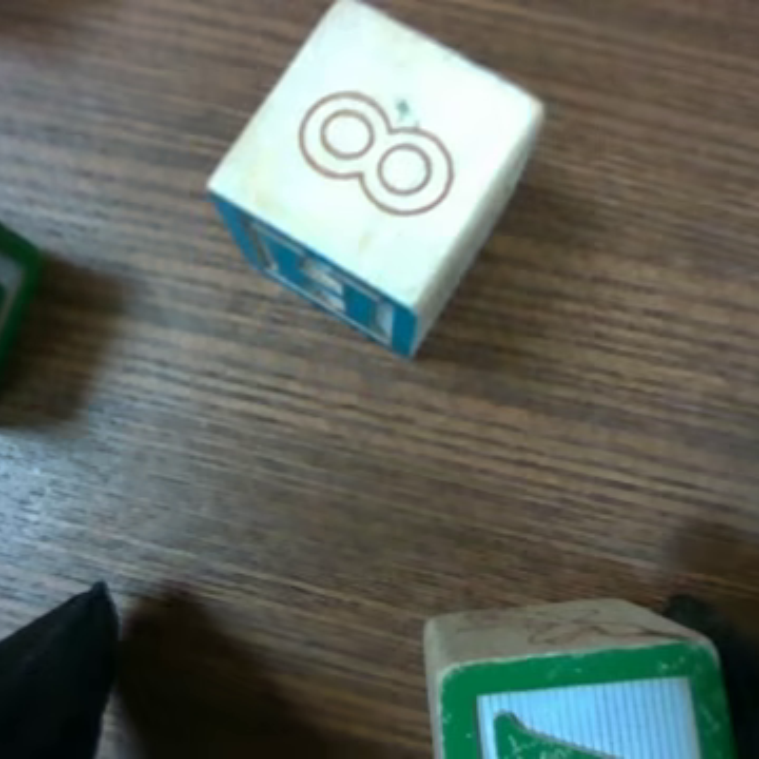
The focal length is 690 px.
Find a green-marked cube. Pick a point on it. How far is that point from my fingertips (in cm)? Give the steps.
Where the fingertips would meet: pixel (384, 628), depth ≈ 9.5 cm
Green-marked cube: pixel (568, 682), depth ≈ 7.2 cm
Forward = object depth - fingertip depth = 7.2 - 9.5 = -2.3 cm
Right of the fingertips ≈ 1.9 cm
Down from the fingertips ≈ -0.3 cm
Distance = √(forward² + right² + down²) = √((-2.3)² + 1.9² + (-0.3)²) = 3.0 cm
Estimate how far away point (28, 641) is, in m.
0.076
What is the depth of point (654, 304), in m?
0.110
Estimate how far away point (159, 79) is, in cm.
11.8
